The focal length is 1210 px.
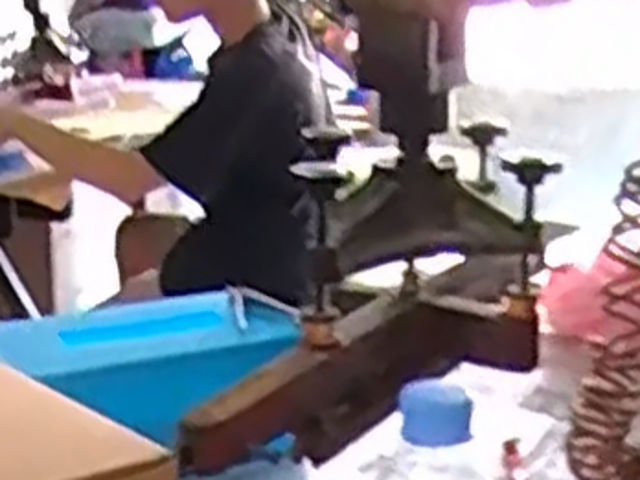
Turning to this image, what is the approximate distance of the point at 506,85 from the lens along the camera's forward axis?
3.373 feet

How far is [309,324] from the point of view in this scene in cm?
69.9

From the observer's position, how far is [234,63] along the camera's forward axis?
2.024 m

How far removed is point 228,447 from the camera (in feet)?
2.052

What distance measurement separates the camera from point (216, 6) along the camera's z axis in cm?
198.9

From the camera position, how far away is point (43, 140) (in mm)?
2112

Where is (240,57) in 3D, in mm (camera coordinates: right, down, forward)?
(-134, -305, 2021)

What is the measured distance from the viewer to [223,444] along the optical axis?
0.621 metres

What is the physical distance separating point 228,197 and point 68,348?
1355 mm

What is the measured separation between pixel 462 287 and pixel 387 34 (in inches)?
7.33

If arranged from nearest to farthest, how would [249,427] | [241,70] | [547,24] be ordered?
[249,427] < [547,24] < [241,70]

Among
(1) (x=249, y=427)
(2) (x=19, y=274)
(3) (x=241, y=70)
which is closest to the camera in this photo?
(1) (x=249, y=427)

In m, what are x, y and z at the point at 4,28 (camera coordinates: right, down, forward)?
(-0.629, -0.422, 2.390)

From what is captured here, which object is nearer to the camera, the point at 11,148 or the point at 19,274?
the point at 11,148

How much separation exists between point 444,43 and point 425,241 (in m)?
0.130

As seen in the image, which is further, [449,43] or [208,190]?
[208,190]

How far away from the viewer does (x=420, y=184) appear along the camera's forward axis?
0.775 m

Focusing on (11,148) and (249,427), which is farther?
(11,148)

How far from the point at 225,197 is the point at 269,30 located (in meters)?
0.307

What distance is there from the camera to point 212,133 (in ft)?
6.735

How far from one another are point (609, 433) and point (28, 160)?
1.800 metres

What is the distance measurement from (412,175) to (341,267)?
94mm

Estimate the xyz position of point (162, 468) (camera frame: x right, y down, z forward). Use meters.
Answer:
(-0.078, 0.112, 0.592)
